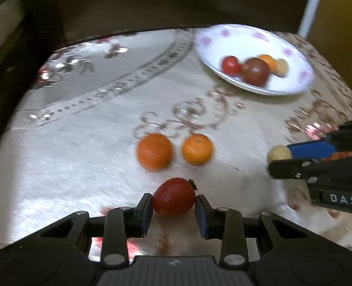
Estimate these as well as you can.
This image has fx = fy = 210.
nearer item, point (282, 206) vs the red tomato at (173, 196):
the red tomato at (173, 196)
depth at the cream patterned cloth at (76, 136):
20.8 centimeters
point (329, 198) vs point (284, 129) closest:
point (329, 198)
point (316, 192) range from camera:
10.5 centimeters
foreground pick, point (258, 89) vs point (235, 91):
point (258, 89)
